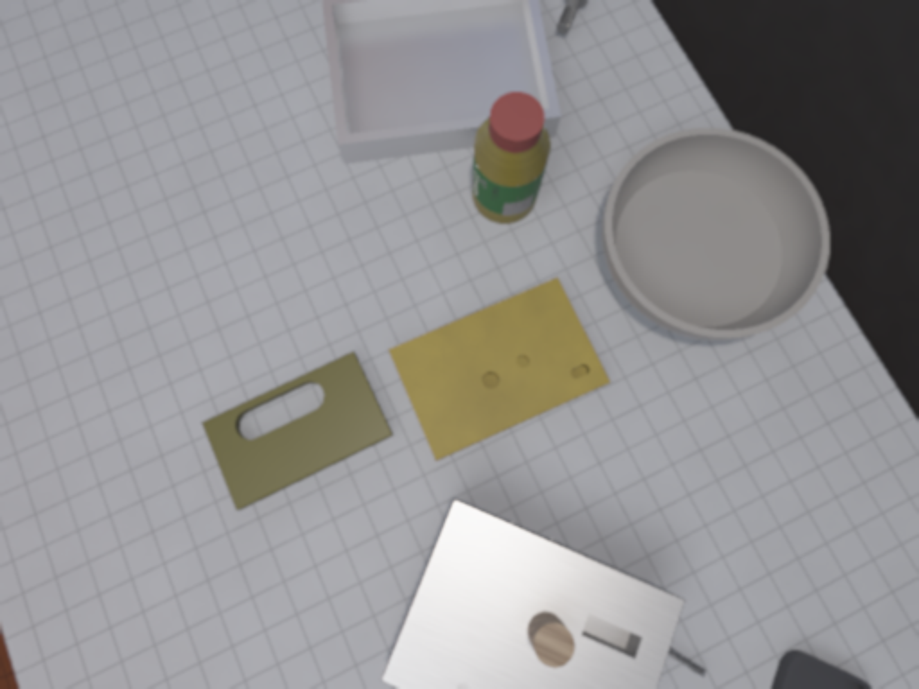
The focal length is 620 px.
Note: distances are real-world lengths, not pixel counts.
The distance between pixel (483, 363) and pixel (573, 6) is 0.27 m.
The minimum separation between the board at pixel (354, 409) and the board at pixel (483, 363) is 0.02 m.
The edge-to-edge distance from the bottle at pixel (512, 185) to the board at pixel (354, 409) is 0.13 m.
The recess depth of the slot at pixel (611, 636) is 0.02 m.
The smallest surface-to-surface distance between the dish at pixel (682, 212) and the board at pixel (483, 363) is 0.03 m.
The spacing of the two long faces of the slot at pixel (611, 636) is 0.01 m.
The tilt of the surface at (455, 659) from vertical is 90 degrees.
